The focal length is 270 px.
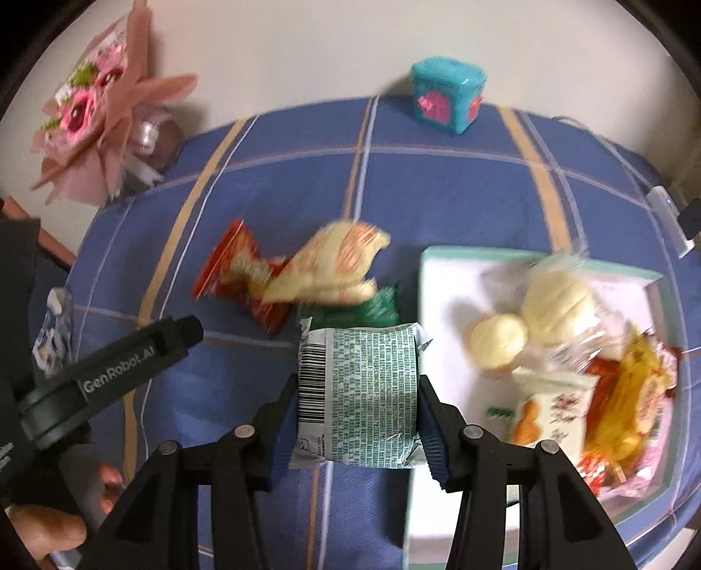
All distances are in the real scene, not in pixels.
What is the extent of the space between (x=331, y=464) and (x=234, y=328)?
0.137 meters

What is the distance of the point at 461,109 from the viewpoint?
0.230 meters

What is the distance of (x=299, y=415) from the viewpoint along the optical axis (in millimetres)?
101

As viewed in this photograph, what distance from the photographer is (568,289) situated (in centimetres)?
13.4

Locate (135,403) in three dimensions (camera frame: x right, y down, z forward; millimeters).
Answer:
(-235, 101, 204)

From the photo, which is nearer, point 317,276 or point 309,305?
point 317,276

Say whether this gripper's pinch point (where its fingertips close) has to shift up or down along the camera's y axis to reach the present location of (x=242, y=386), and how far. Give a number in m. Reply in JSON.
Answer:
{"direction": "down", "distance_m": 0.026}

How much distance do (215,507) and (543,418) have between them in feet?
0.533

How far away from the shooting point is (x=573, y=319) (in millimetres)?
129

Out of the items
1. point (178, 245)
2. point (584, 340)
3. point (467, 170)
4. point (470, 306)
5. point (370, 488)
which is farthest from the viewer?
point (178, 245)

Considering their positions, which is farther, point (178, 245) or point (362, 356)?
point (178, 245)

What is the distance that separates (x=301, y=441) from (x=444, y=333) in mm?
128

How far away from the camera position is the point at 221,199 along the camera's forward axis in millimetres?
279

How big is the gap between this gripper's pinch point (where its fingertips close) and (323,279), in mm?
60

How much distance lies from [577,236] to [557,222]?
0.090 feet

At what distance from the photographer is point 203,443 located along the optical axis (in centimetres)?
18.3

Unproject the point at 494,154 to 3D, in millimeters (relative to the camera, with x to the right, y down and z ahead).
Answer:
(162, -180, 245)

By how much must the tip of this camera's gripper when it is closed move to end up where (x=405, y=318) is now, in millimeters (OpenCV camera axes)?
(36, -30, 67)

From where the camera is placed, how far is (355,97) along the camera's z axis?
12.78 inches

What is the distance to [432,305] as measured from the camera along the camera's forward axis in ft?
0.640

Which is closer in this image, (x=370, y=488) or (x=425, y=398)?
(x=425, y=398)

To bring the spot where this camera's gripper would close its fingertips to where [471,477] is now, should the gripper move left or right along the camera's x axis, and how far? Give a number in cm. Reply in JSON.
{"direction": "right", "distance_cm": 3.0}

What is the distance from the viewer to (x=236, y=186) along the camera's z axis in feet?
0.926

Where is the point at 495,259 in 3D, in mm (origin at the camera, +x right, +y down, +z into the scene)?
(106, -37, 182)

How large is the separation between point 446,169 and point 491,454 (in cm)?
26.5

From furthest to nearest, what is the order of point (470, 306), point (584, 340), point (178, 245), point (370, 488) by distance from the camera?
1. point (178, 245)
2. point (470, 306)
3. point (370, 488)
4. point (584, 340)

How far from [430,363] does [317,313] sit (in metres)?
0.086
